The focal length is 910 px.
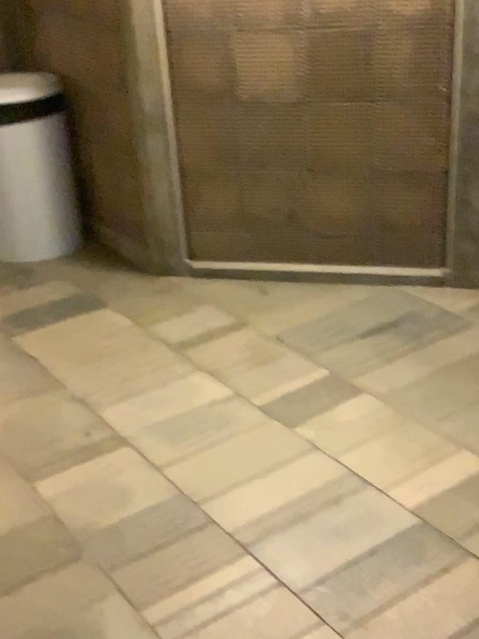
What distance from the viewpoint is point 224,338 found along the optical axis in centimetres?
317

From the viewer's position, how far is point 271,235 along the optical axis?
358cm

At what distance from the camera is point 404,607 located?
1968mm

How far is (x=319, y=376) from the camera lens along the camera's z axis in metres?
2.89

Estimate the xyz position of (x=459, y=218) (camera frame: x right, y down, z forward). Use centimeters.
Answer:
(81, -37, 333)

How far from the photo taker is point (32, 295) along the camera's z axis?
3623mm

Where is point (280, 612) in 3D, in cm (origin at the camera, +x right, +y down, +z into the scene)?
(9, 64, 198)

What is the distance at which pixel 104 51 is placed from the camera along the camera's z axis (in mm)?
3536

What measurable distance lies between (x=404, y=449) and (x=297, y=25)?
1561 millimetres

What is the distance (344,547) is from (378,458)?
377 millimetres

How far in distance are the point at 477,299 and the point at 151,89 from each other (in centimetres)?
142

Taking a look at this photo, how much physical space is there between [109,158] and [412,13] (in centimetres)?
137

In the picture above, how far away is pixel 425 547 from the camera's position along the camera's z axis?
214 cm

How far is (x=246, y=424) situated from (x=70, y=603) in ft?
2.66

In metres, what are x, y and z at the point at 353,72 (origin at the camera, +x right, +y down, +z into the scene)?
(0.40, -0.87, 3.21)

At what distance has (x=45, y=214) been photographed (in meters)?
3.92

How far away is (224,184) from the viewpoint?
3.53 meters
